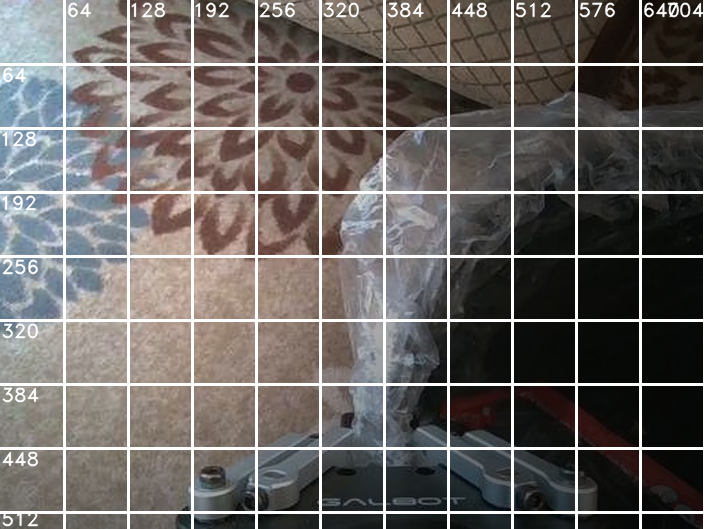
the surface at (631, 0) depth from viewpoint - 52.2 cm
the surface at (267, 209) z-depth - 61.2 cm
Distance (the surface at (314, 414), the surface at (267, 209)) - 24.2 cm
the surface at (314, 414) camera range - 49.3 cm
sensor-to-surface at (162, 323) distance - 52.8 cm
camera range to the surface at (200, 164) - 63.9 cm
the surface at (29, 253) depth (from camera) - 55.5 cm
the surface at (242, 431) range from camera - 47.8 cm
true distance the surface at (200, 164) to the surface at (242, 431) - 32.3 cm
